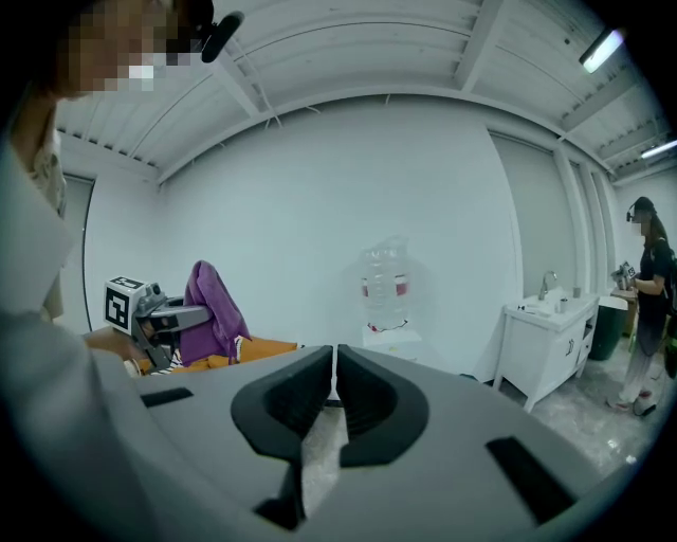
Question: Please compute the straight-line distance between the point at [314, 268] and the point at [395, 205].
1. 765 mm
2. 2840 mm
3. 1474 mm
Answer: 1

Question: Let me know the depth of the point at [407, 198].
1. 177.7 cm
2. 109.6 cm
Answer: 2

